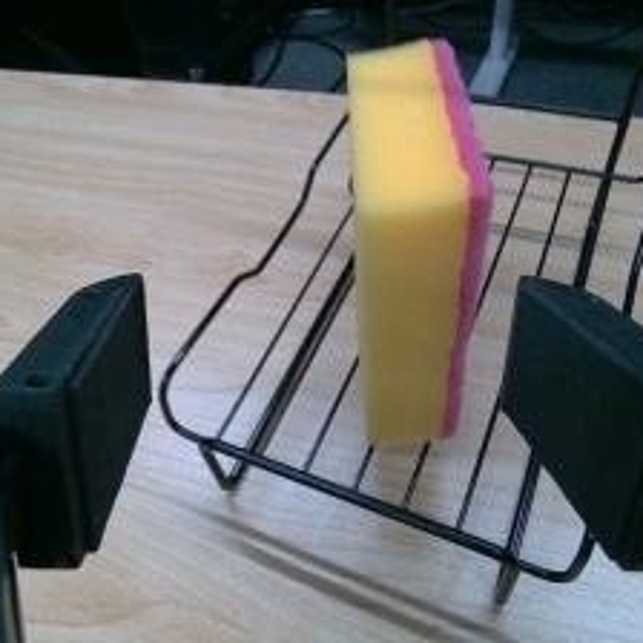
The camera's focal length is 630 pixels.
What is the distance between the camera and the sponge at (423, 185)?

It's 14 centimetres away.

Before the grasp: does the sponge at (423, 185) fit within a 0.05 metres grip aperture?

Yes

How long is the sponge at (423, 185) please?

Around 12 centimetres, longest side.

